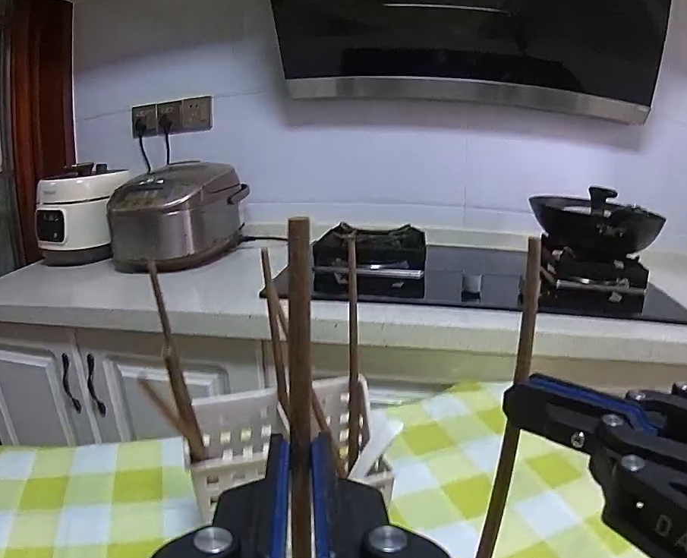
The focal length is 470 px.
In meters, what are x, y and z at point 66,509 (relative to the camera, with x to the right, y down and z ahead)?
(-0.285, 0.232, 0.379)

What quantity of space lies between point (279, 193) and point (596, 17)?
92.7 centimetres

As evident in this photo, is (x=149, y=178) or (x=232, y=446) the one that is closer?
(x=232, y=446)

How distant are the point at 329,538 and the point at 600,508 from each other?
466 mm

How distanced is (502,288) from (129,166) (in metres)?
1.098

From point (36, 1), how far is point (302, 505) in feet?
5.428

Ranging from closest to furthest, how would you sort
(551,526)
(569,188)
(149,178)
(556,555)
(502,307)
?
(556,555) < (551,526) < (502,307) < (149,178) < (569,188)

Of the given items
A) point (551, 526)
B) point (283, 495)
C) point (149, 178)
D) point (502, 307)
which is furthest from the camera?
point (149, 178)

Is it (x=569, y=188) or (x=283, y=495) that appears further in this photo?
(x=569, y=188)

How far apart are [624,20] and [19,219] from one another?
173.2 centimetres

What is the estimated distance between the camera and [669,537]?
77 mm

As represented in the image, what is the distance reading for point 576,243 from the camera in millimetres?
824

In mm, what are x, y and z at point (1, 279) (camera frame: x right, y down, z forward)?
(-861, -24, 960)

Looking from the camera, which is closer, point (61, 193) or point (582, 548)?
point (582, 548)

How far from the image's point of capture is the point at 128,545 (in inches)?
13.61

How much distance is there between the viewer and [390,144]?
1.169 meters

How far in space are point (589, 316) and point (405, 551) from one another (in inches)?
28.53

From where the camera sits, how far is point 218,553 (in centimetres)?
6.9

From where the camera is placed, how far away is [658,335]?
0.614m

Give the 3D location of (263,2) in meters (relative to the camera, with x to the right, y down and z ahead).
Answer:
(-0.197, -0.758, 1.103)

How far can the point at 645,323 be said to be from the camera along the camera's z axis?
663 mm

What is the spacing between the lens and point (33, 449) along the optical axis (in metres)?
0.469

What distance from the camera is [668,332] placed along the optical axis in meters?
0.626
